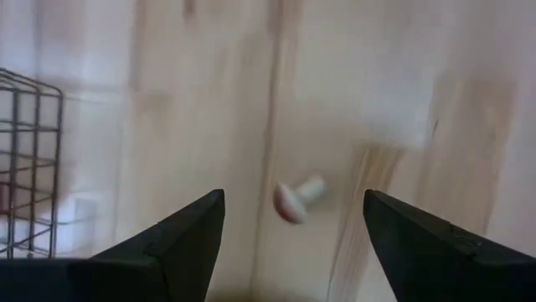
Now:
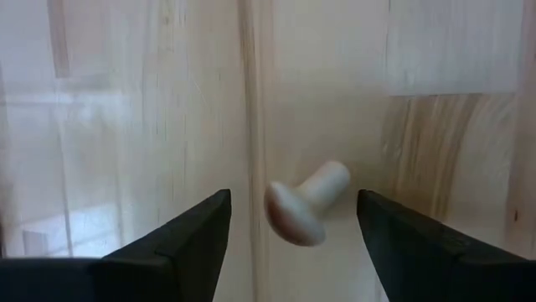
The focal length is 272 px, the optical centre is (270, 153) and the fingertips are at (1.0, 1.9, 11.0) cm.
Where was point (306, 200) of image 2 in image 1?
[299, 198]
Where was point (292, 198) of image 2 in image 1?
[292, 196]
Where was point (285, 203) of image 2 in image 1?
[287, 198]
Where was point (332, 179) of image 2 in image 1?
[316, 187]
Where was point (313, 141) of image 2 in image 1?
[307, 161]
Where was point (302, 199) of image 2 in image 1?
[297, 197]
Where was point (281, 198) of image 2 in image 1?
[285, 195]
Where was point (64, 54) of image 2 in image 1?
[137, 72]
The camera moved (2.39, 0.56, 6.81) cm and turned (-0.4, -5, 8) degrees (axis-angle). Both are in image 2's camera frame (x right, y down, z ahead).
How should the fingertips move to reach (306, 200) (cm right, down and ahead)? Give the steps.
Match in image 1: (299, 198)
Lens distortion: small
With the camera's turn undone = (299, 198) rotated by (0.4, 5, -8) degrees = (329, 190)
Shift in x = 329 - 306 = 23 px
Pixels from centre = 329 - 270 = 59 px
Depth = (focal length · move right - pixels from centre · move ahead) / shift = (272 · 2.39 - 59 · 6.81) / 23 = (650.08 - 401.79) / 23 = 248.29 / 23 = 10.8 cm
Right of the camera = (x - centre x) · depth / focal length = (306 - 270) · 10.8 / 272 = 1.4 cm
Down from the camera = (y - centre y) · depth / focal length = (200 - 153) · 10.8 / 272 = 1.9 cm
Offset = (right, down, depth) - fingertips = (1.4, 1.9, 10.8) - (1.0, 1.9, 11.0) = (0.4, 0.0, -0.2) cm
Between the fingers? yes
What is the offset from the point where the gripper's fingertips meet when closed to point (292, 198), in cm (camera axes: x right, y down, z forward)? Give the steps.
Match in image 1: (292, 196)
Lens distortion: small
With the camera's turn undone = (292, 196) rotated by (0.4, 5, -8) degrees = (322, 189)
Shift in x = 322 - 292 = 30 px
Pixels from centre = 322 - 270 = 52 px
Depth = (focal length · move right - pixels from centre · move ahead) / shift = (272 · 2.39 - 52 · 6.81) / 30 = (650.08 - 354.12) / 30 = 295.96 / 30 = 9.9 cm
Right of the camera = (x - centre x) · depth / focal length = (292 - 270) · 9.9 / 272 = 0.8 cm
Down from the camera = (y - centre y) · depth / focal length = (198 - 153) · 9.9 / 272 = 1.6 cm
Offset = (right, down, depth) - fingertips = (0.8, 1.6, 9.9) - (1.0, 1.9, 11.0) = (-0.2, -0.3, -1.1) cm
Between the fingers? yes
